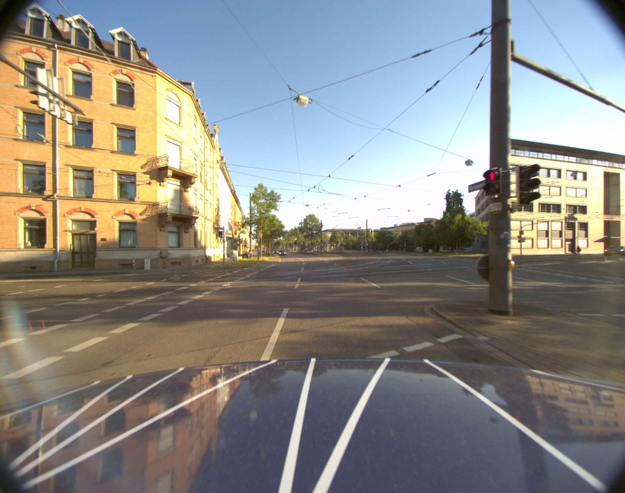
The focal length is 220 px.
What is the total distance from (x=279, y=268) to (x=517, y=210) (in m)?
16.1

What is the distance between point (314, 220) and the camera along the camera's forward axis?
193 ft

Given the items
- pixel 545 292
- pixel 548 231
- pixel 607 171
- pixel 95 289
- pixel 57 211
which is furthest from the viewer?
pixel 607 171

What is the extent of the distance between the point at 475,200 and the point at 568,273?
16.1 meters

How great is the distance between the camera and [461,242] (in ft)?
166

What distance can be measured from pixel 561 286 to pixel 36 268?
96.8ft

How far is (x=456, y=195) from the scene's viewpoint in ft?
166

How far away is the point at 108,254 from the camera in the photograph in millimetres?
15632

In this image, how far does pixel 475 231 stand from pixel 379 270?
32327 millimetres

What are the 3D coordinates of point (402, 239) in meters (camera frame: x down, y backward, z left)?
(-2.93, -70.12, -28.41)

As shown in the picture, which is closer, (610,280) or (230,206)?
(610,280)

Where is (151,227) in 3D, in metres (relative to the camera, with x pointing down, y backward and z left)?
(-1.64, -16.64, 12.31)

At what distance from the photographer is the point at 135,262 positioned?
1616 centimetres

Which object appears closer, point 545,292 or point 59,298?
point 59,298

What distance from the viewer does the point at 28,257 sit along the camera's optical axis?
1404cm

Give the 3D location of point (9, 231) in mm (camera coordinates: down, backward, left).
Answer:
(-1080, -13698, 19001)

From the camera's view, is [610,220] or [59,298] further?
[610,220]

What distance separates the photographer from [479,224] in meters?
39.1

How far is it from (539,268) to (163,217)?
98.7 ft

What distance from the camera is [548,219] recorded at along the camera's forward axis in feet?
143

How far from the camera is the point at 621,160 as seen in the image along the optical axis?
5110cm

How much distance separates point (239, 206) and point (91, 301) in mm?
64429

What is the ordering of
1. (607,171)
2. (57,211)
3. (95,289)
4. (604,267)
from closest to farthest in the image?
1. (95,289)
2. (57,211)
3. (604,267)
4. (607,171)
